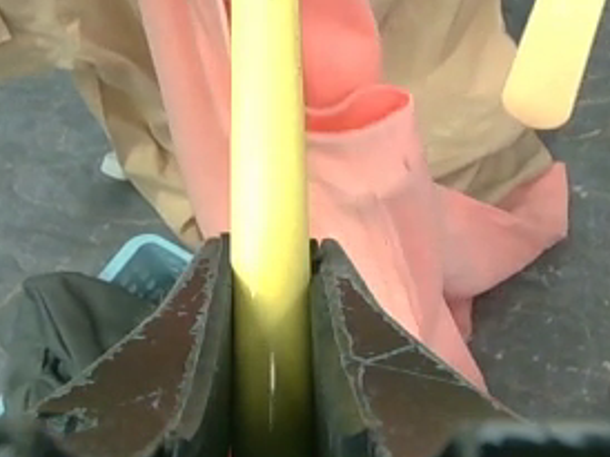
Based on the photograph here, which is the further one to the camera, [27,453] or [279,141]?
[279,141]

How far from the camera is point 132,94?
26.27 inches

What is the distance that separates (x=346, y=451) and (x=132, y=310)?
562 millimetres

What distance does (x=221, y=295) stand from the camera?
11.7 centimetres

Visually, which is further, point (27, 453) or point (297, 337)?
point (297, 337)

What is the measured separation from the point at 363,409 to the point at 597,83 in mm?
745

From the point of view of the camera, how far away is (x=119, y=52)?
2.030 ft

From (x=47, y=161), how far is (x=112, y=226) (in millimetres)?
104

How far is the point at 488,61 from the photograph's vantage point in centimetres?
72.2

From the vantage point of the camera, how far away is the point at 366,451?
0.213 feet

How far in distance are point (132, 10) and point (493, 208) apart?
31.6 centimetres

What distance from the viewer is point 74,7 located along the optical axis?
57.8cm

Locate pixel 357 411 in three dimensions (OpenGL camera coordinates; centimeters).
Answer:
(0.5, -1.6, -8.0)

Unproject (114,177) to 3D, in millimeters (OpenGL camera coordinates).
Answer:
(-172, 47, -781)

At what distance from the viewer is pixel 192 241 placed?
705 mm

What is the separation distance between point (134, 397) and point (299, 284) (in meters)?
0.04

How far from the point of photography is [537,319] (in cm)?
66.7

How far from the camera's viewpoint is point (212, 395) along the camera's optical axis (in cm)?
8.7

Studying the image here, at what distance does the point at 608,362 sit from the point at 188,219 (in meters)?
0.33

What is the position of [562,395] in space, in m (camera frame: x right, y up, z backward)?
(0.184, -0.119, -0.637)

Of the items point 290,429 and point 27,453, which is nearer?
point 27,453
